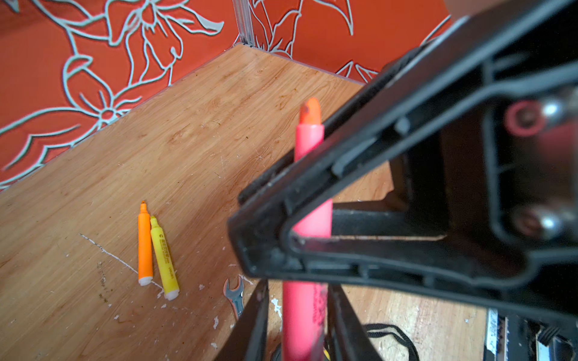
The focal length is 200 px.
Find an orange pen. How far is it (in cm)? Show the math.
Position in the image: (145, 243)
Opposite edges: (144, 202), (145, 285)
Apparent size = sqrt((145 - 144)^2 + (285 - 202)^2) = 83 px
Physical size ≈ 11.8 cm
Distance from the camera = focal length * physical size / apparent size = 200 * 11.8 / 83 = 28.4 cm
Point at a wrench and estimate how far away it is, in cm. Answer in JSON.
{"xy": [233, 294], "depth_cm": 25.7}
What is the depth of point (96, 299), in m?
0.257
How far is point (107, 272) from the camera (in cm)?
27.5
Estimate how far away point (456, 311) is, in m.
0.243
